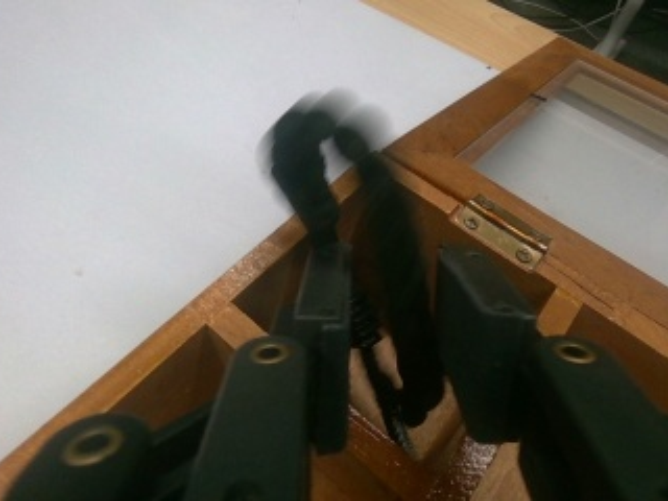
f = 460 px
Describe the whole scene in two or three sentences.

Dark gripper fingers reach over an open wooden box divided into compartments, with a blurry black cord-like item between them. The box has a lid with a clear panel, joined by a brass-coloured hinge. A white surface lies beside the box, with light wood beyond it.

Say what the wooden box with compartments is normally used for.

Storing and sorting small items

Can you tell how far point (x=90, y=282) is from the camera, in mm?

160 mm

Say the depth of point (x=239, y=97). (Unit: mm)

219 mm

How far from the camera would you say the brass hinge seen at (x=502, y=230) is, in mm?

122 mm

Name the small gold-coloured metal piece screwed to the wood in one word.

Hinge

